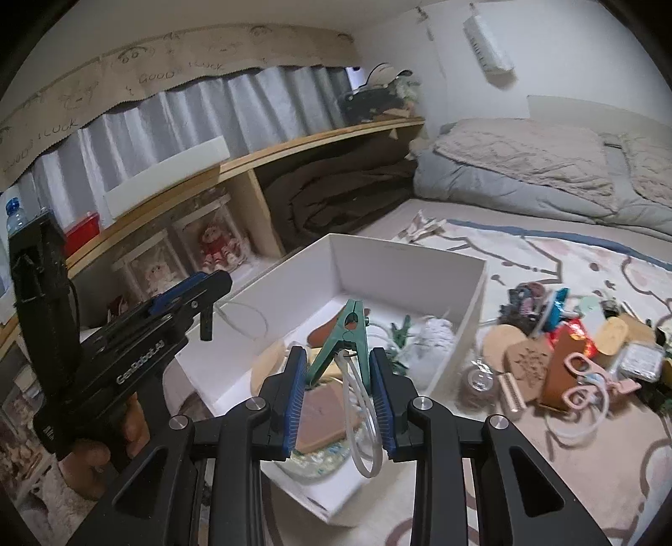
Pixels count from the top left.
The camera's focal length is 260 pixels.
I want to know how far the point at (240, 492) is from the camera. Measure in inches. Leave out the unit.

1.7

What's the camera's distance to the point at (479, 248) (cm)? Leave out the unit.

51.7

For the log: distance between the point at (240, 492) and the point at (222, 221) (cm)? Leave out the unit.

67.5

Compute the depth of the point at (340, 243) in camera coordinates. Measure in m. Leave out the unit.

0.427

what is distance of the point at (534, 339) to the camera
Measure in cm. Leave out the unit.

25.2

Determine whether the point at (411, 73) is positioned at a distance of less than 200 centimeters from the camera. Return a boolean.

true

